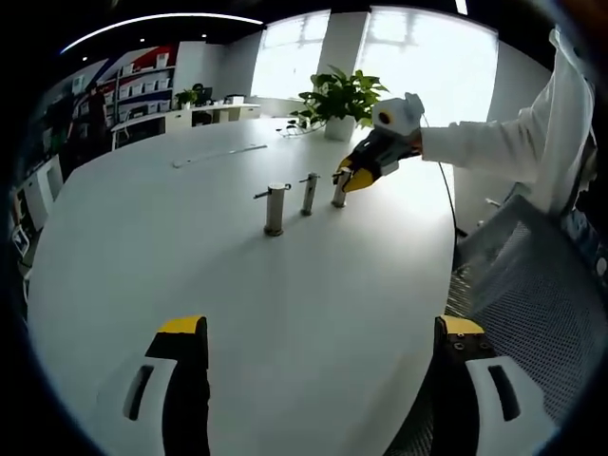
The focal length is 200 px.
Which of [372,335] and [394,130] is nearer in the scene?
[372,335]

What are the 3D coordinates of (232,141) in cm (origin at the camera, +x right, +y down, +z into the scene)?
(-28.7, -31.0, 59.4)

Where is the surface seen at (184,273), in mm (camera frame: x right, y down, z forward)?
(-139, 43, 176)

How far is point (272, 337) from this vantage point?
0.148m

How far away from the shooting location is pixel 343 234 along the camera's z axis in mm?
281

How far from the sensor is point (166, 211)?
0.809ft

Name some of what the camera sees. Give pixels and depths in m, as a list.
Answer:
- potted plant (342,95): 0.721 m

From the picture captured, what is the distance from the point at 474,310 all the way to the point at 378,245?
0.609 feet

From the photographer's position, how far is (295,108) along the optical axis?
9.601ft

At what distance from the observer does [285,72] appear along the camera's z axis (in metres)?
2.738

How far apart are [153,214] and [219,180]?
0.487 ft

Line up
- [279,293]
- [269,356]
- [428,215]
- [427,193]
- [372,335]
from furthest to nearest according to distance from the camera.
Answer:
[427,193], [428,215], [279,293], [372,335], [269,356]

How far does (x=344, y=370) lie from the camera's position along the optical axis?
0.135 meters

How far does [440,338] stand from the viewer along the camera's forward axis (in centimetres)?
8.1

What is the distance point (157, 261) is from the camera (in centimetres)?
17.5

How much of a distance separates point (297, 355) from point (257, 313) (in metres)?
0.052

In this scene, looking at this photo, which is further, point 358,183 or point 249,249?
point 358,183

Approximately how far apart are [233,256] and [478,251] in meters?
0.381
